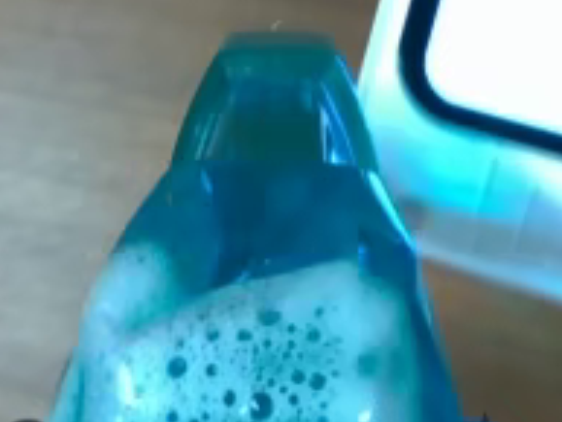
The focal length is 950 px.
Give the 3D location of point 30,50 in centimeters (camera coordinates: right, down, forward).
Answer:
(-8.2, -5.3, 30.5)

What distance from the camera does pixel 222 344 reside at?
0.254 ft

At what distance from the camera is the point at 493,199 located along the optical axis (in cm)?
20.9

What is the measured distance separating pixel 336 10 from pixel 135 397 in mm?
223

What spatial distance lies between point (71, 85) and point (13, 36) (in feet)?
0.10

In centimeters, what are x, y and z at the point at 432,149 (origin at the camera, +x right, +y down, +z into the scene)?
(3.3, -1.4, 21.0)

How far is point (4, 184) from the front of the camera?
299 millimetres

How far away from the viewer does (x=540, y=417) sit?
255mm

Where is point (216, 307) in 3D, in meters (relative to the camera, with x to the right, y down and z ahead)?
(-0.005, 0.008, 0.079)

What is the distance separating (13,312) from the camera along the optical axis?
11.47 inches

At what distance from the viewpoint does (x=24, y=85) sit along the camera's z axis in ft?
1.00

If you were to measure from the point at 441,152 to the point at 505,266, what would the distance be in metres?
0.03

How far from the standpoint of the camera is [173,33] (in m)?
0.29

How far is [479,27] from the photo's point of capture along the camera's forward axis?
0.20 meters

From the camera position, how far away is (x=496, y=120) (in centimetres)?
20.4
